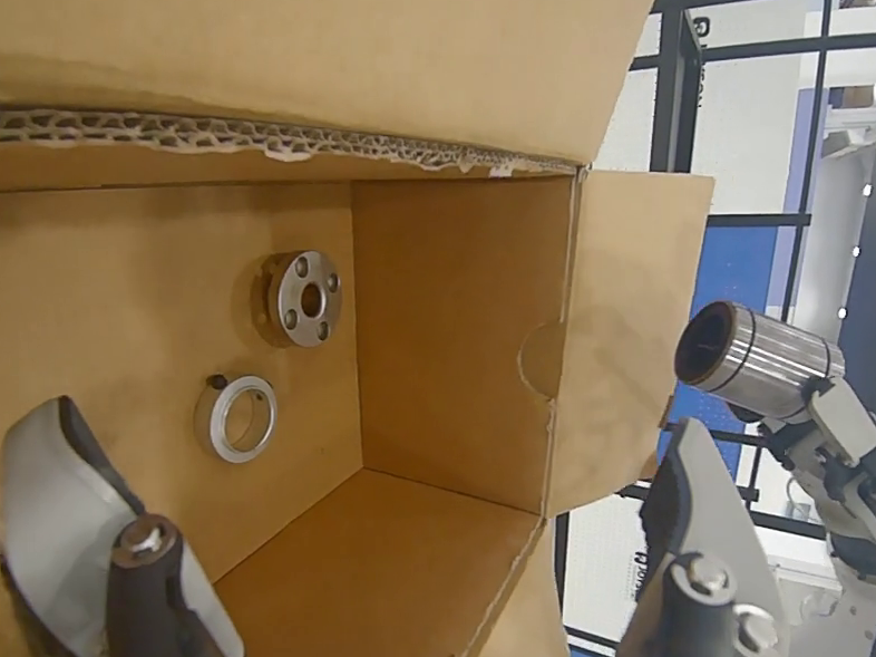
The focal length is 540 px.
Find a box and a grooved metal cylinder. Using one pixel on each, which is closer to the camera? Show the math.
Box: at (176, 48), depth ≈ 6.5 cm
Grooved metal cylinder: at (741, 355), depth ≈ 27.8 cm
Compare the depths: 6.5 < 27.8
Closer: box
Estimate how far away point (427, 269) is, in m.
0.322
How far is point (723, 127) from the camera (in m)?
2.518
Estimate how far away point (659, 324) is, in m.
0.345
